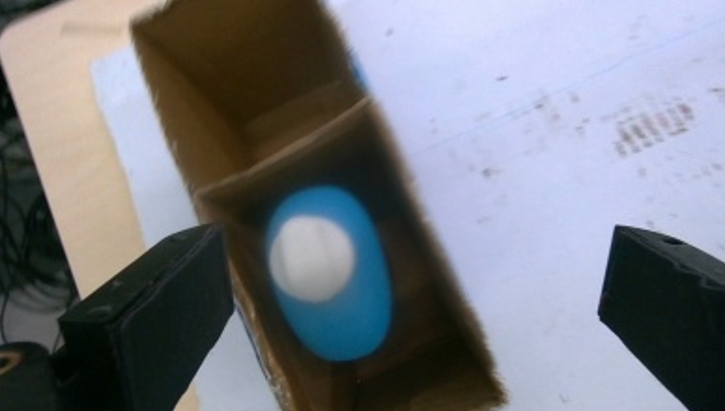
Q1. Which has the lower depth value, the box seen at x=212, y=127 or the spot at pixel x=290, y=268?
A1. The spot at pixel x=290, y=268

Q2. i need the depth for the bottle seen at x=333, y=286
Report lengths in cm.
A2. 15.8 cm

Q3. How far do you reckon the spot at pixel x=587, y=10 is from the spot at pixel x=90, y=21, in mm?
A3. 479 mm

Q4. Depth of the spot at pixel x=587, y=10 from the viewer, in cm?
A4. 36.0 cm

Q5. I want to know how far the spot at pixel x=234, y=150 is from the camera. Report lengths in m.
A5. 0.306 m

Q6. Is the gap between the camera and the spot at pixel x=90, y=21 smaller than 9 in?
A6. No

